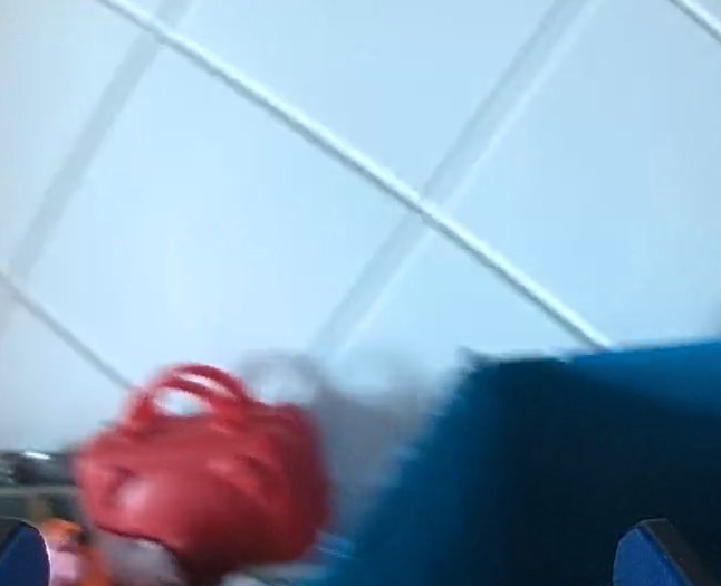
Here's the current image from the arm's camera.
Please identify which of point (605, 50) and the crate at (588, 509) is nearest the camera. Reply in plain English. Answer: For point (605, 50) versus the crate at (588, 509), closer to the camera is the crate at (588, 509).
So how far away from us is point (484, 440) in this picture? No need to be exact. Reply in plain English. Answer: Measured from the camera, point (484, 440) is 23 inches away.
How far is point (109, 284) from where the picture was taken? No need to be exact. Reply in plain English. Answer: Relative to the camera, point (109, 284) sits at a depth of 35 inches.
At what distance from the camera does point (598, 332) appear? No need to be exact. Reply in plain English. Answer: Point (598, 332) sits 32 inches from the camera.
